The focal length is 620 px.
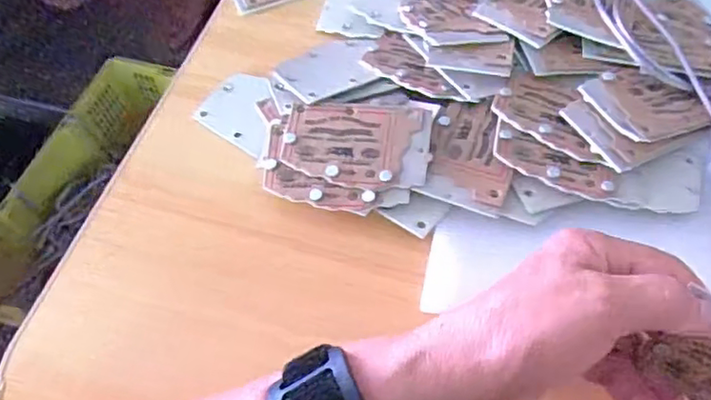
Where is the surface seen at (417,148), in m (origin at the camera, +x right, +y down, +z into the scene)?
(0.036, -0.030, 0.357)

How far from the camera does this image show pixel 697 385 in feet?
0.870

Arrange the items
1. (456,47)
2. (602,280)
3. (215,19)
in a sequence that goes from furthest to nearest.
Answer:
1. (215,19)
2. (456,47)
3. (602,280)

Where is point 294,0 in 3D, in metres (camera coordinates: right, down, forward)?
(-0.046, -0.149, 0.469)

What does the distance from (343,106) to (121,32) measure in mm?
1217

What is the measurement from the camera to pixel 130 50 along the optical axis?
1445mm

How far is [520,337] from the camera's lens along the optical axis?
0.233 metres

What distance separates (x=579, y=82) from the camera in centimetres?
37.2

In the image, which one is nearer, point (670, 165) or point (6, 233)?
point (670, 165)

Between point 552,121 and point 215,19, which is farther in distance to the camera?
point 215,19

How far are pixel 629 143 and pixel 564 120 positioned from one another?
0.038 meters

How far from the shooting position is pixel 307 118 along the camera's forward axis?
37.3 centimetres

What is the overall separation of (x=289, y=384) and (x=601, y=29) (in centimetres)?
28.9

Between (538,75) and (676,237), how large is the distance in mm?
123

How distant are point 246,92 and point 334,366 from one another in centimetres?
22.0

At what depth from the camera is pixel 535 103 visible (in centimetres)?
36.4

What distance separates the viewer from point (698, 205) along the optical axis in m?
0.335

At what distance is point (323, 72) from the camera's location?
1.292ft

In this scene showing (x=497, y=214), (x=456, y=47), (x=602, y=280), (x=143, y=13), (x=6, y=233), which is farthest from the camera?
(x=143, y=13)

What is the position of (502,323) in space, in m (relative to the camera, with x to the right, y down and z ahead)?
(0.057, 0.048, 0.240)

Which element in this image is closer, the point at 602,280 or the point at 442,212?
the point at 602,280

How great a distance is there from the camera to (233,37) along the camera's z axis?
0.448 meters

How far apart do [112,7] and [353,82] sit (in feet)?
3.871
